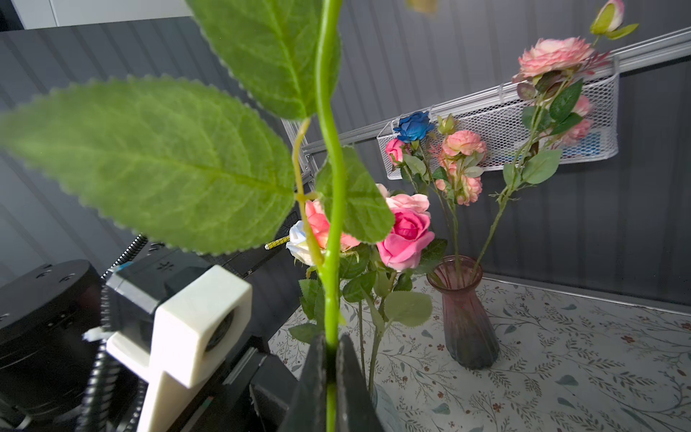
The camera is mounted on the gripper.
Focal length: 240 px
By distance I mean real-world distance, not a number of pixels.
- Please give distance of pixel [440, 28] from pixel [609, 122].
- 33.6 centimeters.
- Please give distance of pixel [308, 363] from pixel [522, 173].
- 42.4 centimeters.
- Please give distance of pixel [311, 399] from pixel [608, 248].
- 74.1 centimeters.
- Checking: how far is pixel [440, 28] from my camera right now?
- 50.8 centimeters.
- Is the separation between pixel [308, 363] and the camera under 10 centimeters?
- Yes.
